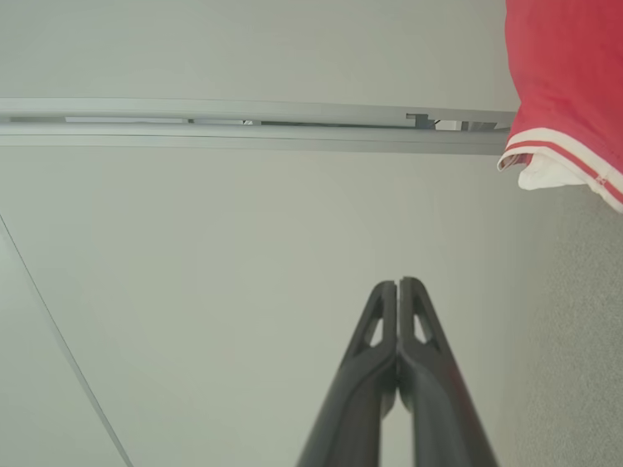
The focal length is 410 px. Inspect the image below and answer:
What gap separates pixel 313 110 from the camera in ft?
2.228

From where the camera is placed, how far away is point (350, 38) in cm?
62.0

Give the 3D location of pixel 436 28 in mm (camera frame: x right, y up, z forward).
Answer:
(181, 299, 582)

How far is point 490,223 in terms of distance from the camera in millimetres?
681

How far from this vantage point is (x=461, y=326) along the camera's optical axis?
78.3 centimetres

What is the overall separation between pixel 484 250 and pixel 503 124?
0.225m

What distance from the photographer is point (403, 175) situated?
688 mm

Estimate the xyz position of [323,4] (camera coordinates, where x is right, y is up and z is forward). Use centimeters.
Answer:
(1.8, 32.9, 60.8)

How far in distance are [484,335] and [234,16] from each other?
71.2 cm

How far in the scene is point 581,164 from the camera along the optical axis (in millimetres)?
199

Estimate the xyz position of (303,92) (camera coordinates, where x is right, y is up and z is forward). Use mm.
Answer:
(-11, 223, 672)

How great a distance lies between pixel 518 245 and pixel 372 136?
1.066 feet

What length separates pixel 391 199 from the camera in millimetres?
712

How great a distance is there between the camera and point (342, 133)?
2.237 ft

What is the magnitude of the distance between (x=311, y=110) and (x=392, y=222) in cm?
23.4

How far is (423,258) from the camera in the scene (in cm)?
74.5
